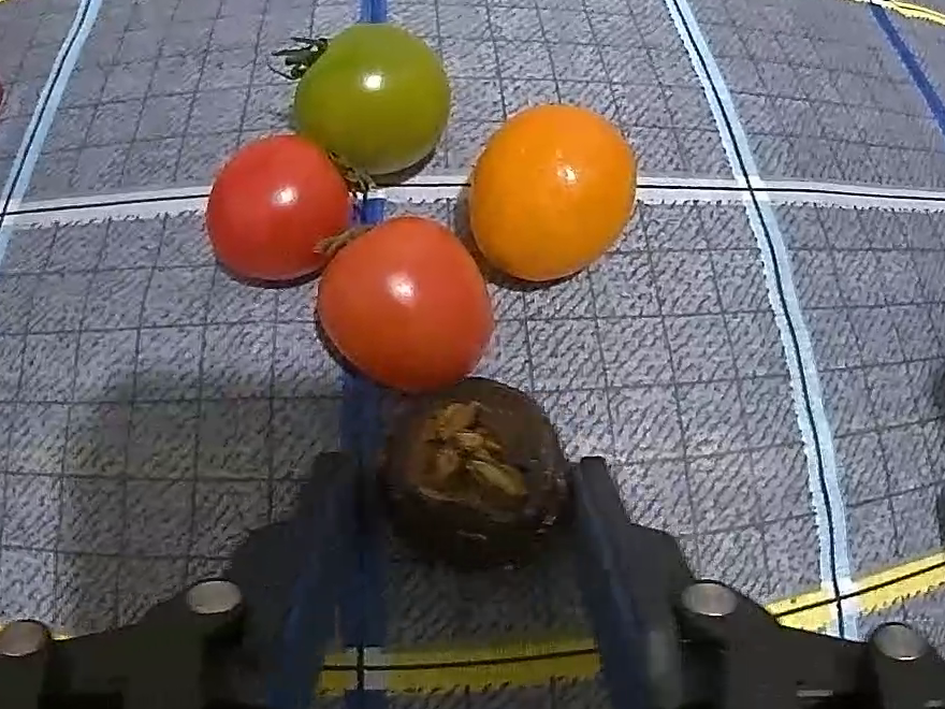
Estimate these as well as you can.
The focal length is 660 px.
To end up at the red tomato at (405, 301), should the orange tomato at (553, 191) be nudged left or right?
Left.
Does the orange tomato at (553, 191) span more than 5 cm in width? Yes or no?
No.
So the gripper opens to 2 cm. Is the green tomato at (373, 97) narrow enough for it? Yes or no?
No.
Tell me whether the green tomato at (373, 97) needs to go down or up in the image to reach the red tomato at (405, 301).
Down.
Please state whether the orange tomato at (553, 191) is down or up from the red tomato at (405, 301) in the image frame.
Up.
I need the orange tomato at (553, 191) at the green tomato at (373, 97). Do I move it left or right in the picture?
Left.
